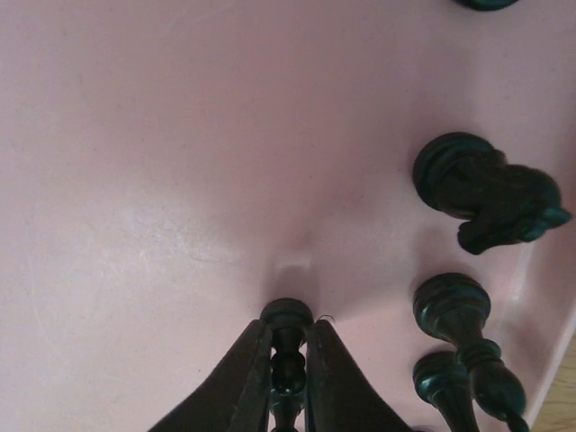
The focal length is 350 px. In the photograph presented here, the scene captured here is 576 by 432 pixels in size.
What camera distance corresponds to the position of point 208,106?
2.93 inches

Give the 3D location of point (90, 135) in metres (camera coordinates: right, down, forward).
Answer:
(-0.044, -0.018, 0.078)

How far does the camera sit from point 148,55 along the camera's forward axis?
7.0 cm

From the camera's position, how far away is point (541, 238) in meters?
0.088

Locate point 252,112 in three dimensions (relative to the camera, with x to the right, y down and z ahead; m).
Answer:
(-0.008, -0.022, 0.075)

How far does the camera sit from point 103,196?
0.085 metres

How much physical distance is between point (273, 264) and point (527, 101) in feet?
0.225

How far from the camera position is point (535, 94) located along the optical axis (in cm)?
7.2

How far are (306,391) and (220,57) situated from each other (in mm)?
82

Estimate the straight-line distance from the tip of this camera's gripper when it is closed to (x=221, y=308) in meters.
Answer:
0.022

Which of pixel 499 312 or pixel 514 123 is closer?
pixel 514 123

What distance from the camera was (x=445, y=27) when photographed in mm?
67

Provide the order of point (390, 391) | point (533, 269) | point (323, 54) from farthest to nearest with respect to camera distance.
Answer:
point (390, 391)
point (533, 269)
point (323, 54)

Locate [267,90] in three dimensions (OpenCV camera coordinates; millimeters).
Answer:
(-4, -26, 73)

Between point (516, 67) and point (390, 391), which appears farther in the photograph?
point (390, 391)

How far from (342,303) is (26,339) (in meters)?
0.099

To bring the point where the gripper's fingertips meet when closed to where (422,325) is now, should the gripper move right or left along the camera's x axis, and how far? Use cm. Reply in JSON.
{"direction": "right", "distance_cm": 3.5}

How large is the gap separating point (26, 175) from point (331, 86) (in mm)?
74

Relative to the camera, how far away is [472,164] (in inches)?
2.67

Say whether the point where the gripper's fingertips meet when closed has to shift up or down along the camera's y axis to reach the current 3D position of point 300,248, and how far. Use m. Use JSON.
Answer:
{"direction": "up", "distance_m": 0.025}

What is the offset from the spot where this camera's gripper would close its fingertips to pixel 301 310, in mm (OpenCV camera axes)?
(3, -7, 2)

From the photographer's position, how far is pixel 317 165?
0.263 feet

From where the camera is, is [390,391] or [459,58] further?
[390,391]

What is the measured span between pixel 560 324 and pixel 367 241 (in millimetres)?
53

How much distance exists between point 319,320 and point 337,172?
3.8 cm

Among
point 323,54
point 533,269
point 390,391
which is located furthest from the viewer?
point 390,391

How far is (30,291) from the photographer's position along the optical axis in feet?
0.327
